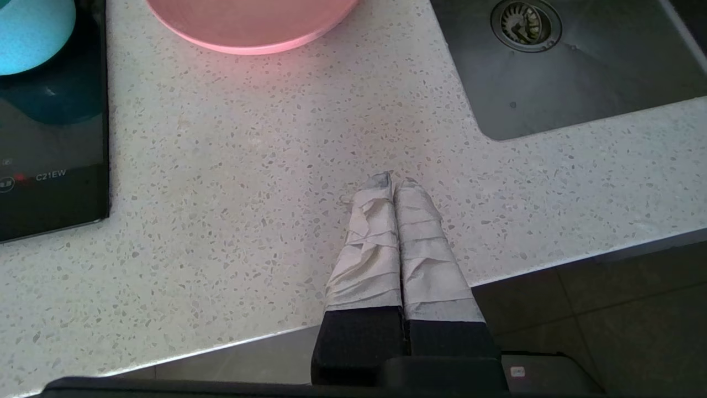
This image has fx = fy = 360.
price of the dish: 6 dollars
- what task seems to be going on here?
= it looks like some kitchen task with the dishes, but the gripper isn't holding anything yet so it's hard to say exactly.
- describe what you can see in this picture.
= a gripper with tape-wrapped fingers hangs over a pale speckled kitchen counter, with a pink dish, a metal sink and a black glass-topped appliance with something blue on it around the edges.
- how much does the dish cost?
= 6 dollars
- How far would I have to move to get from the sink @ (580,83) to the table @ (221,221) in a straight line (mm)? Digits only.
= 306
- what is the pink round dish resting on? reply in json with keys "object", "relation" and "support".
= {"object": "pink round dish", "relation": "on", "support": "speckled countertop"}
